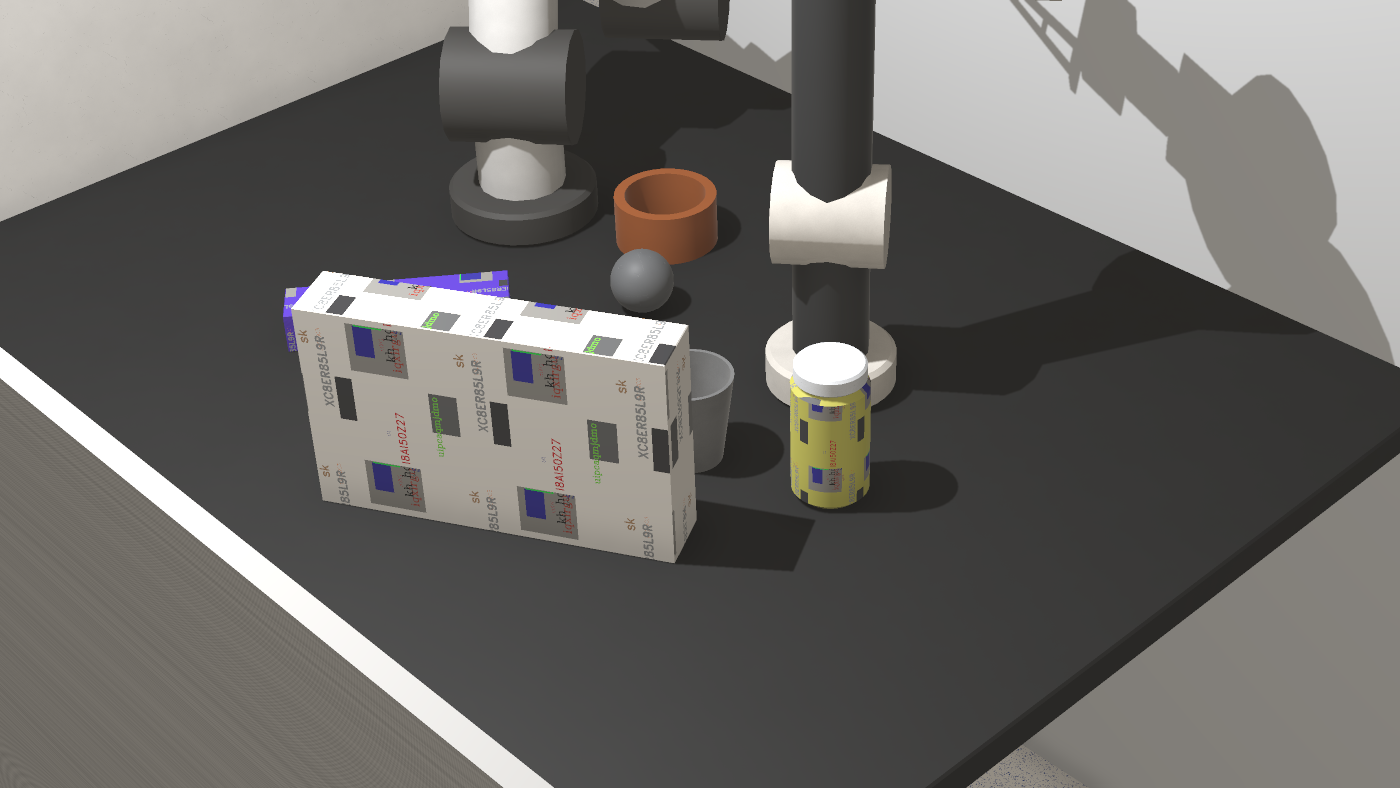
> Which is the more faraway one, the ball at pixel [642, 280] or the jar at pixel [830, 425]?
The ball.
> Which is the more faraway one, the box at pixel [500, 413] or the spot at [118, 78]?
The spot at [118, 78].
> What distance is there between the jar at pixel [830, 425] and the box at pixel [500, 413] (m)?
0.25 m.
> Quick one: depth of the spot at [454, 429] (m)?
1.66 m.
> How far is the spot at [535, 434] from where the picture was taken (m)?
1.64 m.
